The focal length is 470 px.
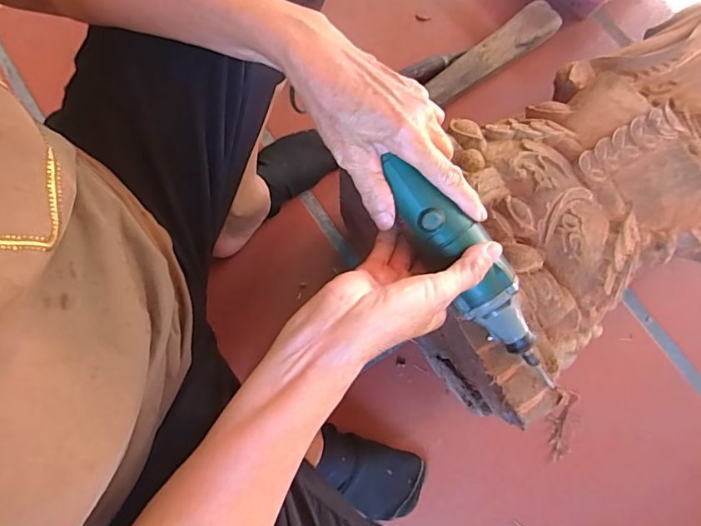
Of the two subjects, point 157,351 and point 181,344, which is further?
point 181,344

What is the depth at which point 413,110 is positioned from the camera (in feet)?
0.989

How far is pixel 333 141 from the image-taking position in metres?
0.315

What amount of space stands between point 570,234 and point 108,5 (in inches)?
15.71

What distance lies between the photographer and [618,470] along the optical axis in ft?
1.832

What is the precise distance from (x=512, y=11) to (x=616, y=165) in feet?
1.265

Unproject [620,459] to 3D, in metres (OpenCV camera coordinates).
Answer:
(0.322, 0.234, 0.562)

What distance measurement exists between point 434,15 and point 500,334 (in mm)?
557

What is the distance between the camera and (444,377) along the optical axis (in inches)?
21.35

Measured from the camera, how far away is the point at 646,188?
0.451m

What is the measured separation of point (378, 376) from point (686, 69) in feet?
1.628

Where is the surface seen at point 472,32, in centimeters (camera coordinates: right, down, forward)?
(18.0, -34.0, 69.6)

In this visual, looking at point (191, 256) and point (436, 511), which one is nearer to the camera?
point (191, 256)

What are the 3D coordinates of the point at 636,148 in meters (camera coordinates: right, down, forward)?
(0.268, -0.107, 0.441)

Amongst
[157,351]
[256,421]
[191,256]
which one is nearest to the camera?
[256,421]

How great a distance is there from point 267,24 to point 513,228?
26.3cm

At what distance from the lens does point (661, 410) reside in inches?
22.58

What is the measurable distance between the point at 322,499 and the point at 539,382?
19.3 centimetres

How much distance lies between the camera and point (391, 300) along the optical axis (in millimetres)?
292

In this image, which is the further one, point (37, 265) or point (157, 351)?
point (157, 351)

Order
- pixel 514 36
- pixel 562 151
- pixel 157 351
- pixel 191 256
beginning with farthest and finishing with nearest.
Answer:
pixel 514 36 > pixel 562 151 > pixel 191 256 > pixel 157 351

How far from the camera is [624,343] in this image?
23.50 inches

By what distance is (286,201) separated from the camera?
25.55 inches
